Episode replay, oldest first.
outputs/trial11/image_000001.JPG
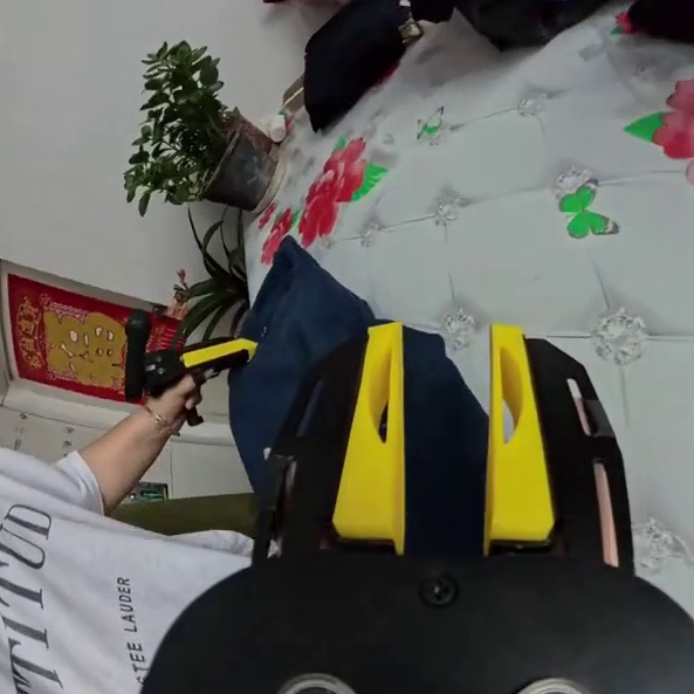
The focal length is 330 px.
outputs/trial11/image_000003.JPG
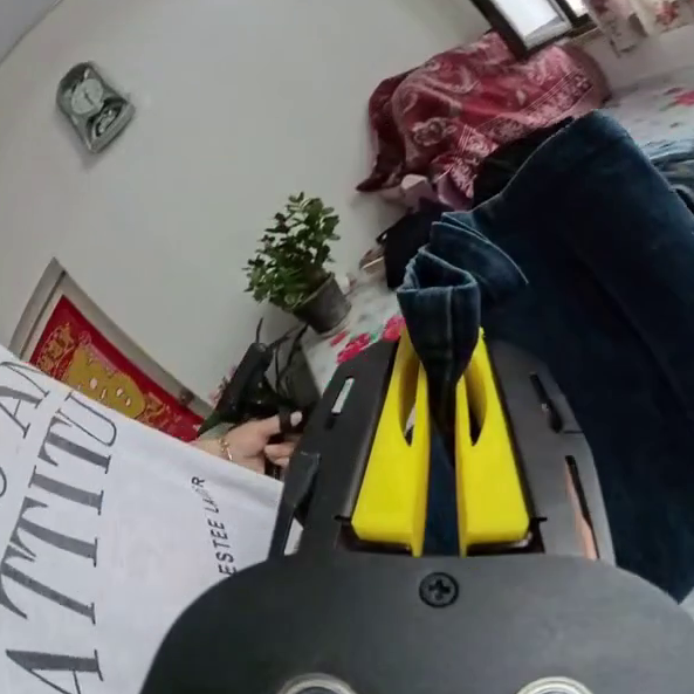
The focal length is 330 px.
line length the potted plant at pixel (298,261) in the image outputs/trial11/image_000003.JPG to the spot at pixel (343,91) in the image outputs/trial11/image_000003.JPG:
41.9 in
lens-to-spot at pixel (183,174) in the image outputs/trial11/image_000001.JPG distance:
33.0 in
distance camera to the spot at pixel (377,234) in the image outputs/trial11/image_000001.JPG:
17.2 in
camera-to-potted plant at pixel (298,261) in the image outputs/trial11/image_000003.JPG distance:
52.4 in
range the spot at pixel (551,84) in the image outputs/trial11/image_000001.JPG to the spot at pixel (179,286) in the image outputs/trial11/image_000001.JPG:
59.8 in
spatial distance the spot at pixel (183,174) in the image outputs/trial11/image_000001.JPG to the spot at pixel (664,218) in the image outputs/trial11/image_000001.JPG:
41.9 in
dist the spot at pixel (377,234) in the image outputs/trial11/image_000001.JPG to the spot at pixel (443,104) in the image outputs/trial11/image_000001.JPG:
8.9 in
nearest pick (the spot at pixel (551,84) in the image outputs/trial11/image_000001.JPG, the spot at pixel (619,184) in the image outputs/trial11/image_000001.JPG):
the spot at pixel (619,184) in the image outputs/trial11/image_000001.JPG
